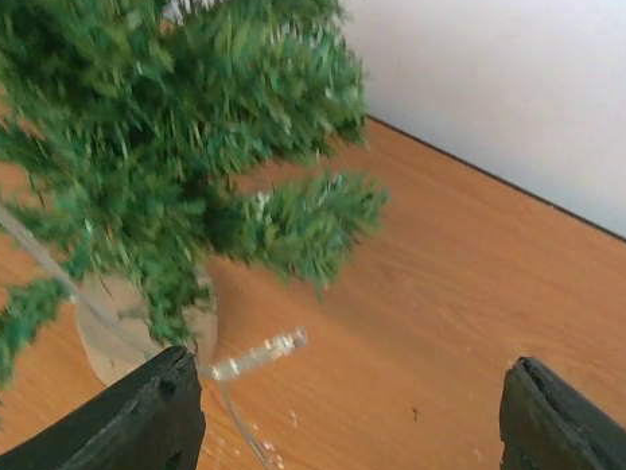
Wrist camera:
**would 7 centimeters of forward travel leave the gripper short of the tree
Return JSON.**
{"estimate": true}

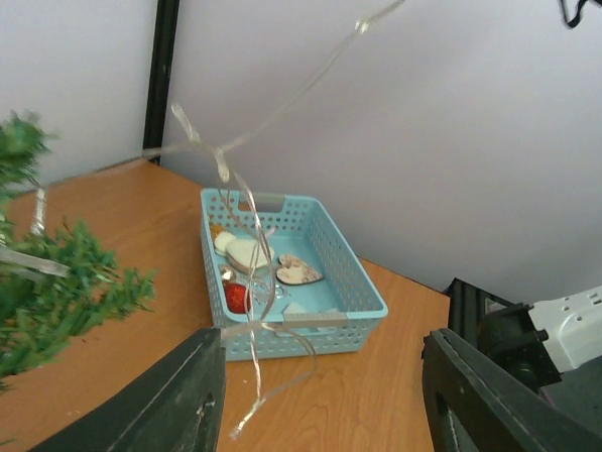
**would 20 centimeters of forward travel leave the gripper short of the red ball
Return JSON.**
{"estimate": true}

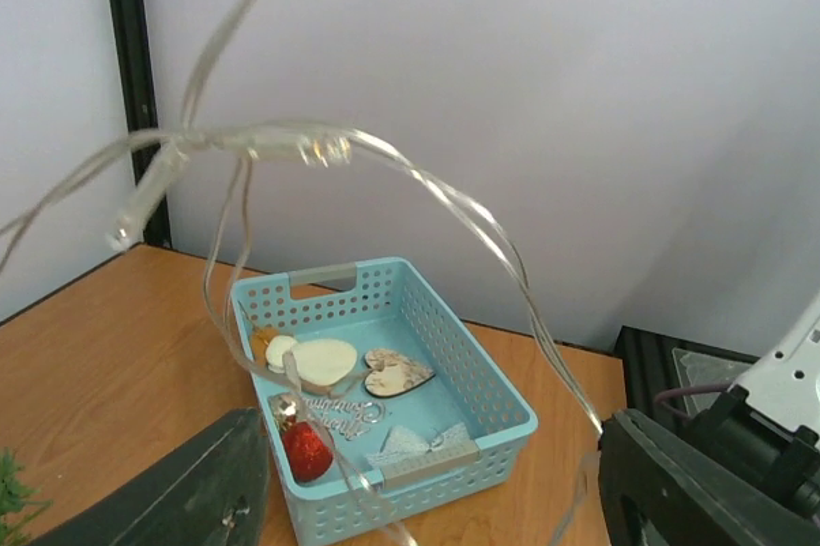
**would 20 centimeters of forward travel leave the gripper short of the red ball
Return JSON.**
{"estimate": true}

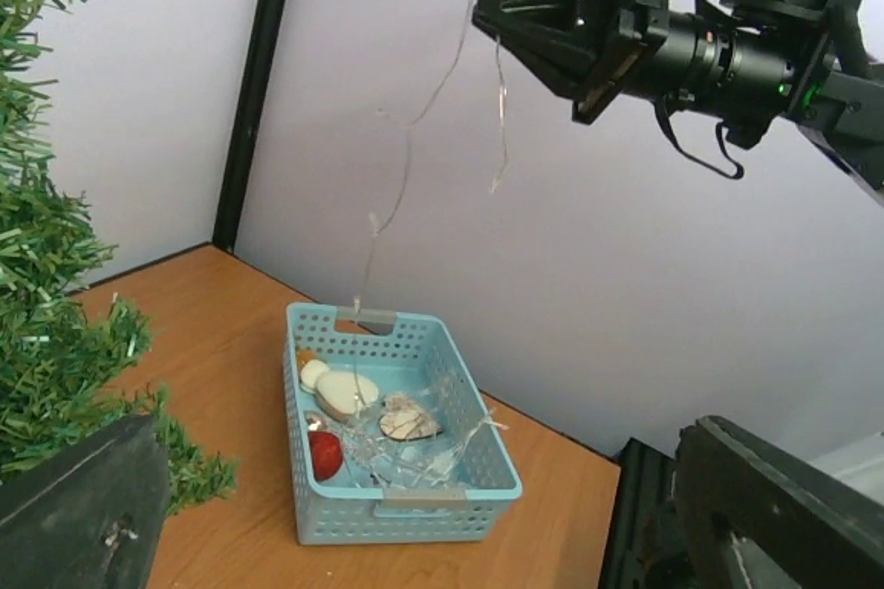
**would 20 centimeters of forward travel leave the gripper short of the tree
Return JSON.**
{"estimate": false}

